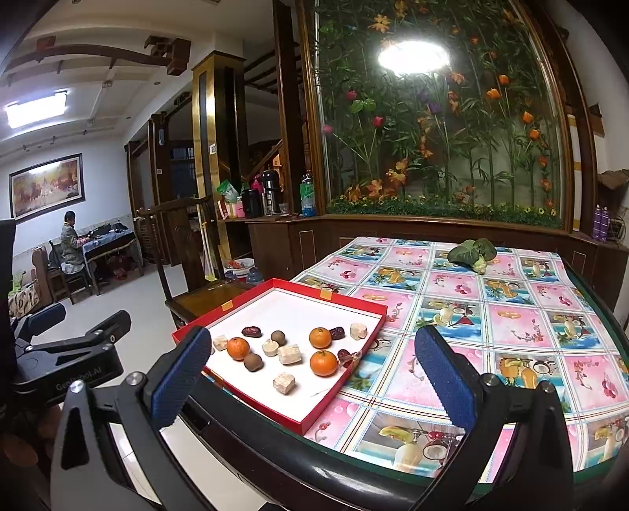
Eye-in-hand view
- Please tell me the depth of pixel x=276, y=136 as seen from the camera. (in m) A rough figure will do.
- 5.26 m.
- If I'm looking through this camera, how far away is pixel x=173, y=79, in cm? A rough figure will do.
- 221 cm.
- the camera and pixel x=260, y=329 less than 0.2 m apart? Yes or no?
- No.
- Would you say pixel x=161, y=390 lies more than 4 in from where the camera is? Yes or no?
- No.
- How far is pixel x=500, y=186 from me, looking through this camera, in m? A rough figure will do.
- 1.12 m.
